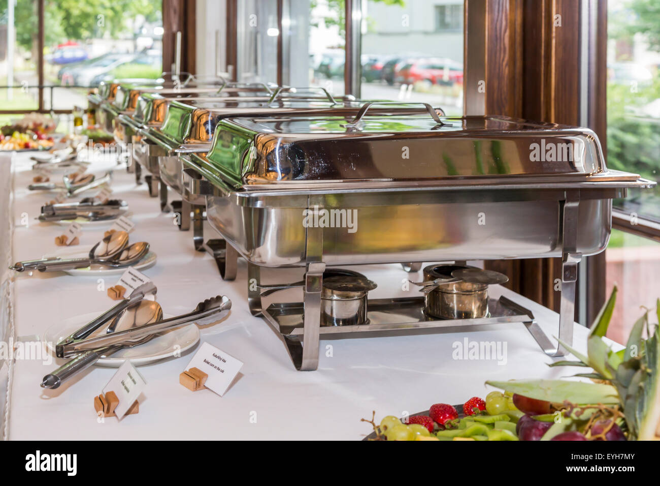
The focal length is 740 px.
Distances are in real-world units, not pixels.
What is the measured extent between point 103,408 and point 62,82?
234 inches

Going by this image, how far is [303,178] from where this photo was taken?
1.11m

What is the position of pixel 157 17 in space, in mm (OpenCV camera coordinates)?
(-1444, -1886, 6176)

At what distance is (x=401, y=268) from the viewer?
6.27 ft

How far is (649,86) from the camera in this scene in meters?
1.57

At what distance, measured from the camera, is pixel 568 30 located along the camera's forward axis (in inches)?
66.7

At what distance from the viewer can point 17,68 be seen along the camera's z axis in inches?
247

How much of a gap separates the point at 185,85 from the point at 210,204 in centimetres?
223

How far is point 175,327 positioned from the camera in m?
1.23

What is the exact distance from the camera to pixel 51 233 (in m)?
2.16

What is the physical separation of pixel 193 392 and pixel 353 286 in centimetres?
32

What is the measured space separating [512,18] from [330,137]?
2.94 feet

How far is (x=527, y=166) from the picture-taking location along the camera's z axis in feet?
3.87

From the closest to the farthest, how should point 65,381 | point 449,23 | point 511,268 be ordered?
point 65,381 < point 511,268 < point 449,23

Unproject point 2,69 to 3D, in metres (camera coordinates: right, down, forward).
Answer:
(-2.78, -1.47, 6.27)

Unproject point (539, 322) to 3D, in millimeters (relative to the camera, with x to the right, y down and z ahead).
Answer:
(398, 150, 1400)

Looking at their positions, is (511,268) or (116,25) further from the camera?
(116,25)

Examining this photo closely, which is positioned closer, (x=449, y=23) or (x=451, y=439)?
(x=451, y=439)

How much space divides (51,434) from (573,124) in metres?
1.29

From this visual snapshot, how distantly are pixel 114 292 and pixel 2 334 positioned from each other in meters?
0.30

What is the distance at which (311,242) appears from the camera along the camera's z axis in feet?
3.62
